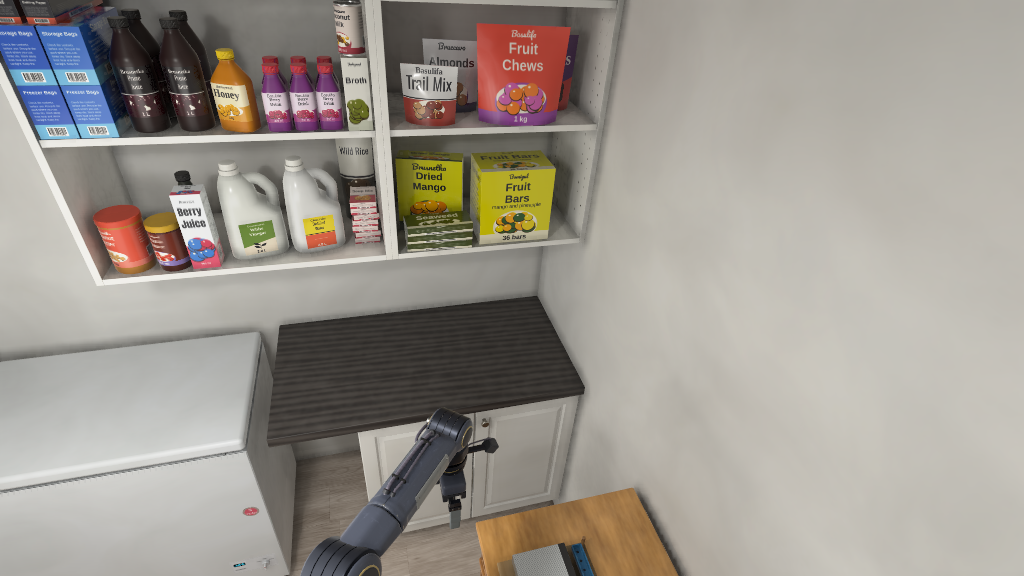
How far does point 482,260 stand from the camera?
2158 mm

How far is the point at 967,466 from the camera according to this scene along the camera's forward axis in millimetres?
674

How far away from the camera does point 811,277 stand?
0.881 m

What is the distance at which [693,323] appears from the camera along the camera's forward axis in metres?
1.221

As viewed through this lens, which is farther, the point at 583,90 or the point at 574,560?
the point at 583,90

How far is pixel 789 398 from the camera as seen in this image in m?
0.957

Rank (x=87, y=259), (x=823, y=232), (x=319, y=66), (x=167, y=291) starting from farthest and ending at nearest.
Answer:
(x=167, y=291)
(x=87, y=259)
(x=319, y=66)
(x=823, y=232)

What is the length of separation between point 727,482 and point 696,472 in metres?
0.119

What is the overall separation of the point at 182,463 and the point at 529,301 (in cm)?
136.5

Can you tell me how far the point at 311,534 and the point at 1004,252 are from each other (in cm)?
242.7

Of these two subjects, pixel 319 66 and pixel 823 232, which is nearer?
pixel 823 232

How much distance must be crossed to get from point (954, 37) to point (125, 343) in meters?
2.399

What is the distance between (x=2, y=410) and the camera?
1644 mm

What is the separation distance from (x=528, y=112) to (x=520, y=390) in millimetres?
940

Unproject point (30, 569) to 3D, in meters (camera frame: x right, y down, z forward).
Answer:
(-1.534, 0.897, 1.688)

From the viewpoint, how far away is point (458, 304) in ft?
7.401

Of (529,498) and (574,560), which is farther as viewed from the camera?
(529,498)

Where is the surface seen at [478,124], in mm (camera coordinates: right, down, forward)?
(-93, -456, 1476)

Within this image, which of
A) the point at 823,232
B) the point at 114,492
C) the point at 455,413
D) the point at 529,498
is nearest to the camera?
the point at 823,232

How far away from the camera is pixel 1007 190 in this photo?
601mm

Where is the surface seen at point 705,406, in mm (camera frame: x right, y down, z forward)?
(442, 271, 1210)

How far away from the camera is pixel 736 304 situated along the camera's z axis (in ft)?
3.509

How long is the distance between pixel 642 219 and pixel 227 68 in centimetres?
107.2
